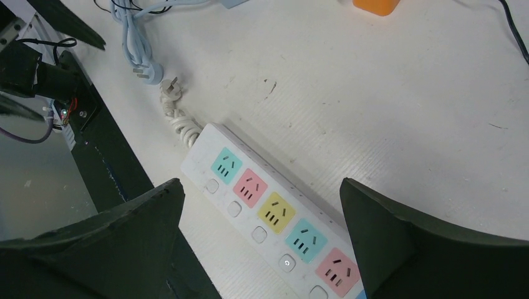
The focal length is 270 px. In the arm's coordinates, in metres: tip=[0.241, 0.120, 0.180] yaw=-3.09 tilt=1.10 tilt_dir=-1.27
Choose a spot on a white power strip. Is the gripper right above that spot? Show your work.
White power strip: at (302, 243)
Spot straight below the gripper: (327, 189)
Offset right in the image: about -0.023 m
Offset up in the image: about -0.054 m
Image right, in the arm's axes = (cos(yaw), sin(yaw)) = (cos(-3.09), sin(-3.09)) = (-0.999, -0.052)
Image up, in the arm's axes = (-sin(yaw), cos(yaw)) = (0.052, -0.999)
Move = offset right * image right + offset up * image up = -0.023 * (-0.999, -0.052) + (-0.054) * (0.052, -0.999) = (0.020, 0.055) m
Target = tip + move = (0.241, 0.120) + (0.020, 0.055) = (0.261, 0.175) m
Distance to move = sqrt(0.020^2 + 0.055^2) = 0.059 m
Lined up (within 0.02 m)? 0.059 >= 0.02, so no
